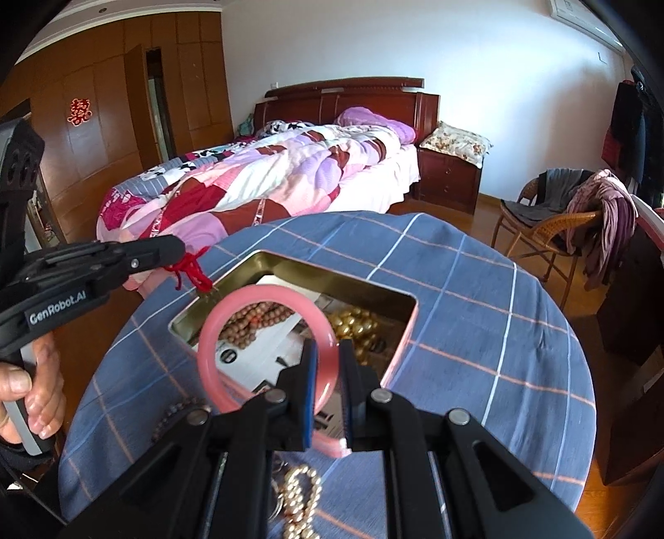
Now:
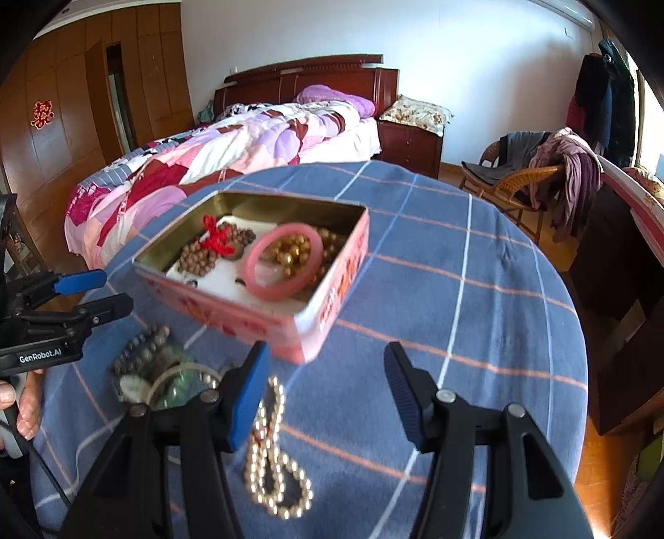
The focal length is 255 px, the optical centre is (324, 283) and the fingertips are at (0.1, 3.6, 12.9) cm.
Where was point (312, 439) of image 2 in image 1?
[340, 523]
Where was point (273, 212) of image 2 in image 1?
[316, 277]
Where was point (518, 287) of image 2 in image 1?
[547, 383]
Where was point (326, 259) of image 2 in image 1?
[368, 348]
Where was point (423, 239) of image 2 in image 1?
[465, 324]
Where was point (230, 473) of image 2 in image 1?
out of view
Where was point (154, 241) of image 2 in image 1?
[191, 306]
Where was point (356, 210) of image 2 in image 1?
[406, 299]
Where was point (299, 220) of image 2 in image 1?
[343, 293]
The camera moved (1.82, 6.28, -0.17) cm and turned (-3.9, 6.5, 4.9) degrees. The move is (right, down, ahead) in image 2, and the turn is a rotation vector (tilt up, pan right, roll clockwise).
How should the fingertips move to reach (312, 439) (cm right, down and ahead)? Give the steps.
Match in image 1: (340, 523)
Lens distortion: too large to triangulate
Depth ≈ 12.9 cm
Right of the camera ≈ -0.7 cm
Down from the camera ≈ 9.2 cm
From the fingertips = (right, down, depth) - fingertips = (-0.7, 9.2, 12.9) - (0.1, 3.6, 12.9) = (-0.8, 5.6, 0.0) cm
If I closed now, would that point be between the fingertips? no
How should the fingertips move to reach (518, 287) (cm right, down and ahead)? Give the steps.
Match in image 1: (547, 383)
Lens distortion: too large to triangulate
Depth ≈ 19.2 cm
Right of the camera ≈ 18.7 cm
Down from the camera ≈ 0.5 cm
From the fingertips = (right, down, depth) - fingertips = (18.7, 0.5, 19.2) - (0.1, 3.6, 12.9) = (18.6, -3.1, 6.3) cm
If I closed now, would that point be between the fingertips? no
